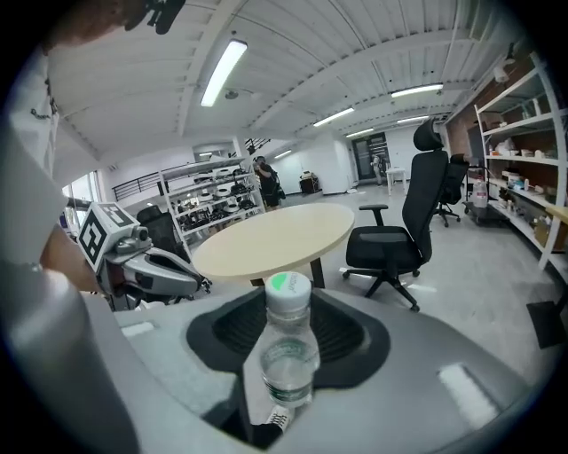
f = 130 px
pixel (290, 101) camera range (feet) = 7.1
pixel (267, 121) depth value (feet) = 9.6
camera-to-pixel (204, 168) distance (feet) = 8.2
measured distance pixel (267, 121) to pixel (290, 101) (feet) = 3.1
